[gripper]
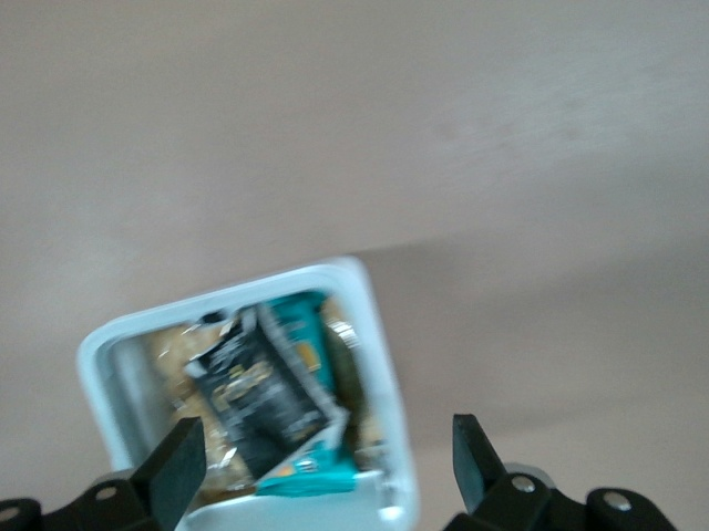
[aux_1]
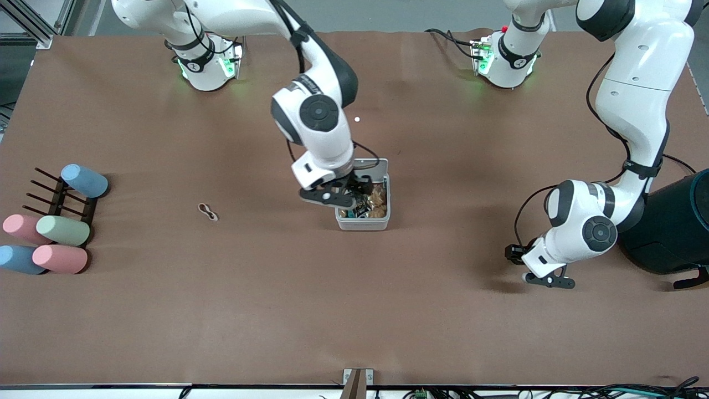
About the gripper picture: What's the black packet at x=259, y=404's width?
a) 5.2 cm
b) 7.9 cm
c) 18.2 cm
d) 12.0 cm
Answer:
a)
